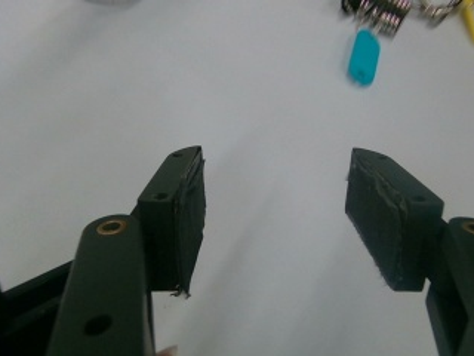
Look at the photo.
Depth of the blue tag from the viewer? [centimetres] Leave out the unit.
22.3
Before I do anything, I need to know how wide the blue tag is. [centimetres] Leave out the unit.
1.9
